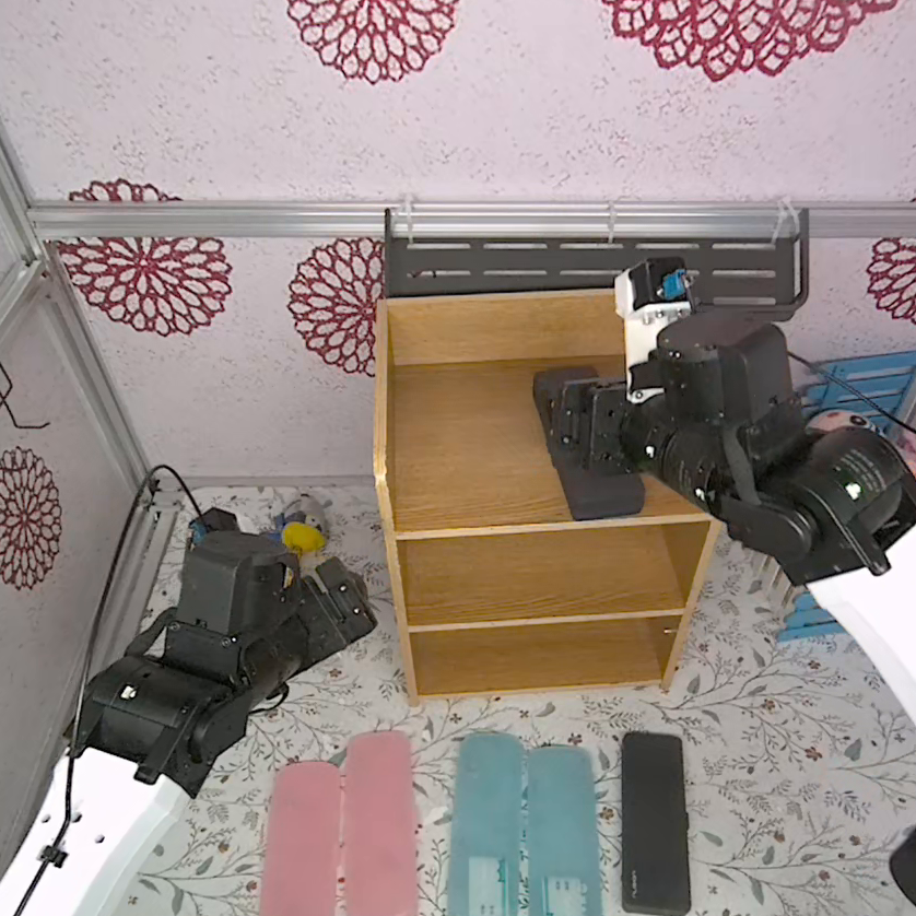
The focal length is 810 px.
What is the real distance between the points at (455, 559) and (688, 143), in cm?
53.2
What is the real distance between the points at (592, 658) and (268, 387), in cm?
59.4
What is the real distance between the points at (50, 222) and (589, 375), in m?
0.741
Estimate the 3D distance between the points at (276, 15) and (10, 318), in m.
0.440
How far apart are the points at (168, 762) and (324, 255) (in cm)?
73.2
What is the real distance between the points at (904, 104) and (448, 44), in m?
0.492
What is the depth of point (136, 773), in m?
0.452
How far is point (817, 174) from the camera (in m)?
0.931
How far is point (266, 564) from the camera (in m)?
0.531
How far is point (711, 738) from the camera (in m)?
0.971
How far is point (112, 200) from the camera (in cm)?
94.5
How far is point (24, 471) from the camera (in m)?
0.979
